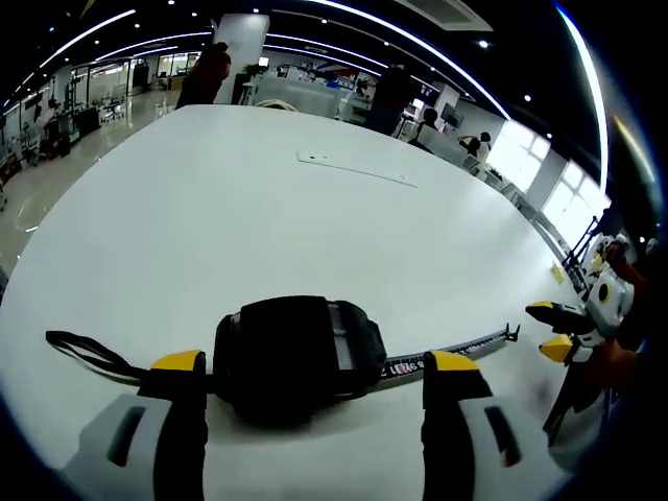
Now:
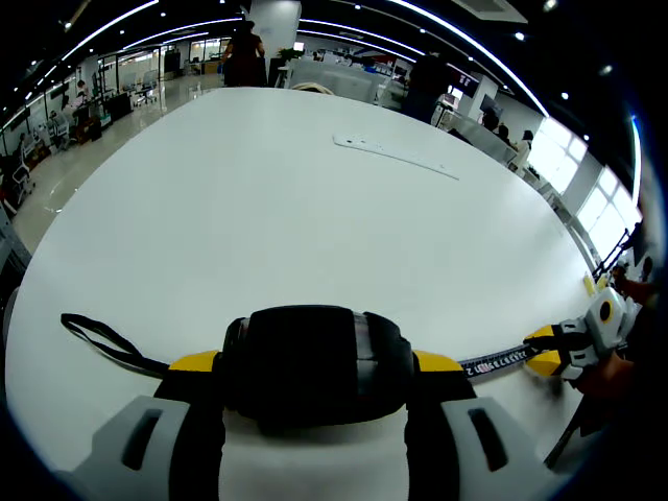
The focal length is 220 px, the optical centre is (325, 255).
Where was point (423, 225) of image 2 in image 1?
[387, 234]
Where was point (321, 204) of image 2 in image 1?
[289, 218]
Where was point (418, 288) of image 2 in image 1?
[387, 292]
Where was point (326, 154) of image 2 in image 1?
[290, 171]
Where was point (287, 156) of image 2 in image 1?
[253, 173]
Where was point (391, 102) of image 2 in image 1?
[353, 116]
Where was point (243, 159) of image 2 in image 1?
[211, 177]
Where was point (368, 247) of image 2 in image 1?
[336, 257]
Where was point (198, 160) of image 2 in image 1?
[168, 179]
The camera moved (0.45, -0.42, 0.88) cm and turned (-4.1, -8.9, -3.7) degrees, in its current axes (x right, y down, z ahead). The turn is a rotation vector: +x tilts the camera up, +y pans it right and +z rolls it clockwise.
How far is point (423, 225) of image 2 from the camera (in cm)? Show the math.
Same point in image 1: (387, 234)
Lens distortion: too large to triangulate
Estimated depth ≈ 25.6 cm
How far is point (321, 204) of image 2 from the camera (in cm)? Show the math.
Same point in image 1: (289, 218)
Lens distortion: small
Corrected for the turn = (289, 218) rotated by (4.1, 8.9, 3.7) degrees = (326, 201)
Shift in x = 326 - 321 = 5 px, too small to triangulate
Estimated depth ≈ 23.7 cm
